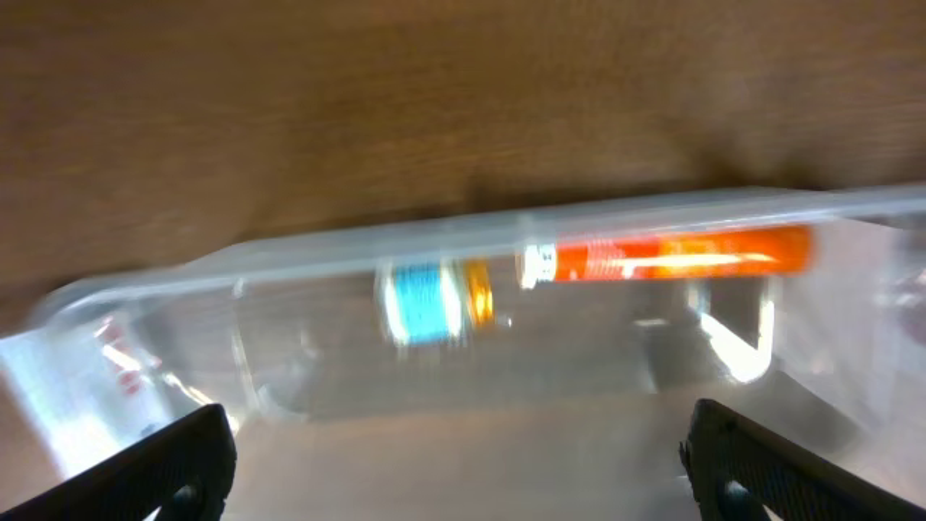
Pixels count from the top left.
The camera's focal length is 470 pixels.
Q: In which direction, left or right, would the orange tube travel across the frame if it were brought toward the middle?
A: left
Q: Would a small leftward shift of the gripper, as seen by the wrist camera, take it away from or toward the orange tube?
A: away from
